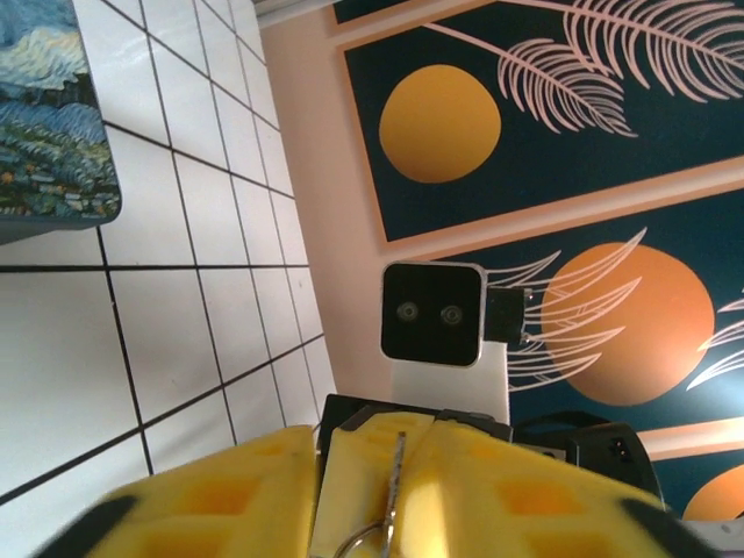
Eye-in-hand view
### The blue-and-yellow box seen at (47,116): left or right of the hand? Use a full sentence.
Relative to my fingers, the blue-and-yellow box seen at (47,116) is on my left.

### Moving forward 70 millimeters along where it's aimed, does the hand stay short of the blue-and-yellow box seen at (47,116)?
yes

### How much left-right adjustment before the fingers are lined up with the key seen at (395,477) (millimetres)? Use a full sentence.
Measured left/right from the fingertips, the key seen at (395,477) sits 4 millimeters to the right.

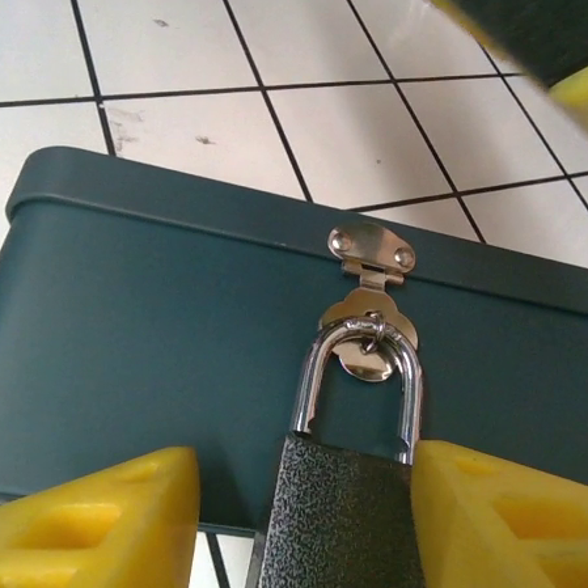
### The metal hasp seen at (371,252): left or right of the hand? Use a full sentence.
Relative to my fingers, the metal hasp seen at (371,252) is on my right.

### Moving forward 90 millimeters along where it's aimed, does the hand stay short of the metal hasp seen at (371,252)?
no

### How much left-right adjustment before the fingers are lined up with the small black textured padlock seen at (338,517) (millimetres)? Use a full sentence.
Measured left/right from the fingertips, the small black textured padlock seen at (338,517) sits 6 millimeters to the right.

